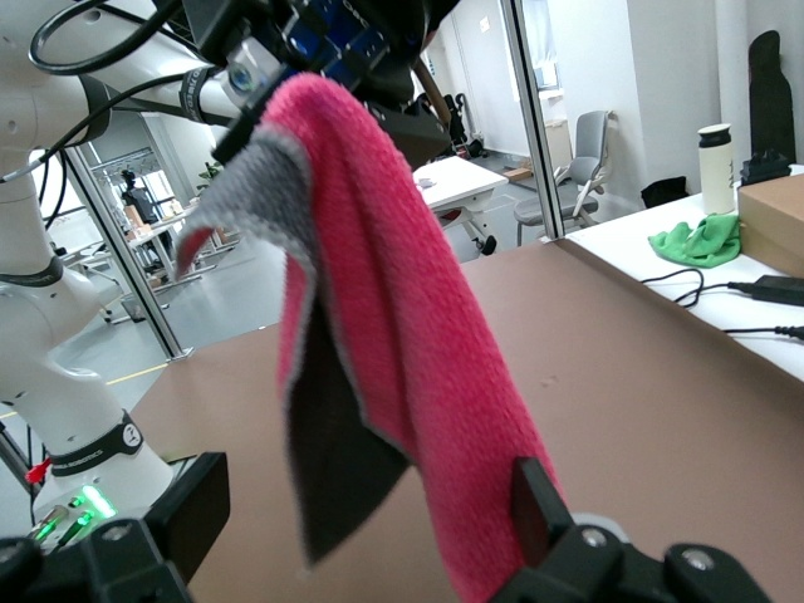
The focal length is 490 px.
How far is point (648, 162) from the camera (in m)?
2.521
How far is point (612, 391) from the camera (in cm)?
71.5
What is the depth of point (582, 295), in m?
1.030
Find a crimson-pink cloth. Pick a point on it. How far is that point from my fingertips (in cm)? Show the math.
Where the fingertips would meet: at (372, 480), depth ~ 16.4 cm
Crimson-pink cloth: at (415, 339), depth ~ 15.6 cm
Ahead = object depth - fingertip depth = 15.6 - 16.4 = -0.8 cm
Right of the fingertips ~ 1.4 cm
Down from the fingertips ~ -4.8 cm
Straight-line distance = sqrt(ahead**2 + right**2 + down**2) = sqrt((-0.8)**2 + 1.4**2 + (-4.8)**2) = 5.1 cm
